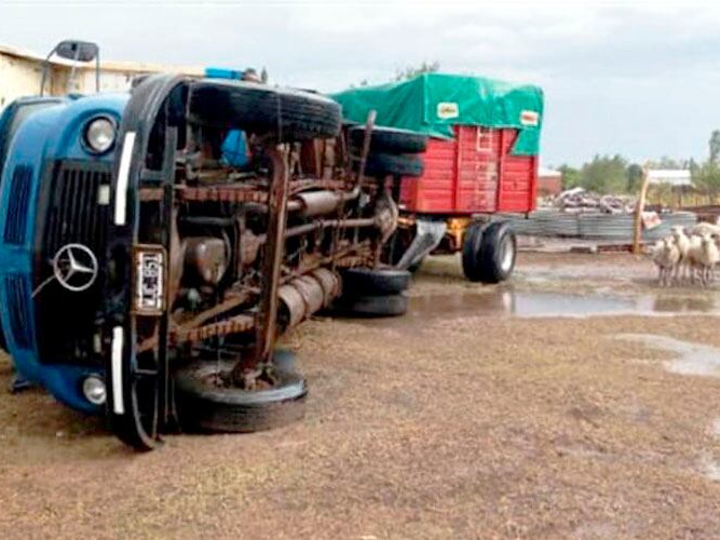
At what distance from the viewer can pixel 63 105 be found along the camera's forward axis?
4.76 metres

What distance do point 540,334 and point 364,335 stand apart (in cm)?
164

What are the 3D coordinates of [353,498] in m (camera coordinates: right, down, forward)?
(-0.03, 0.98, 3.83)

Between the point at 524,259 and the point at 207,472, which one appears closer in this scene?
the point at 207,472

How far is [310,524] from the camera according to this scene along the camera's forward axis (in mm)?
3550

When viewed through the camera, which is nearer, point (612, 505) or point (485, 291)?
point (612, 505)

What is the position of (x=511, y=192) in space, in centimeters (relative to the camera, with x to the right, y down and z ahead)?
(217, -111, 1285)

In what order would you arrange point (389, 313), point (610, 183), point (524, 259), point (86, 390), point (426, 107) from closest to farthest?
point (86, 390) < point (389, 313) < point (426, 107) < point (524, 259) < point (610, 183)

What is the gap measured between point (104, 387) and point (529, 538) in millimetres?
2055

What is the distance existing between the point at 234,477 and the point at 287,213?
2089mm

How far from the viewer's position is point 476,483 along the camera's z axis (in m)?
4.06

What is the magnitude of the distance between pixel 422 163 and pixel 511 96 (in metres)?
3.00

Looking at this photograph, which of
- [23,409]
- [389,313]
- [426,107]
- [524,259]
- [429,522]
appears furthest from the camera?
[524,259]

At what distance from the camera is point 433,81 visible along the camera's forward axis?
455 inches

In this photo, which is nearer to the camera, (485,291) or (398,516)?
(398,516)

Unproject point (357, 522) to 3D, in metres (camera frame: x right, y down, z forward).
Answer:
(-0.01, 1.01, 3.58)

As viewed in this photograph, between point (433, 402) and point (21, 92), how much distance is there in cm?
365

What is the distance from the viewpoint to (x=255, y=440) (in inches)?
180

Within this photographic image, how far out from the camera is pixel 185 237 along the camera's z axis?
4560 millimetres

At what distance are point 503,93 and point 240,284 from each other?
8027 millimetres

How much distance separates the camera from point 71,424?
4.84 meters

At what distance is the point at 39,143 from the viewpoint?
4343mm

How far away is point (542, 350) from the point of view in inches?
291
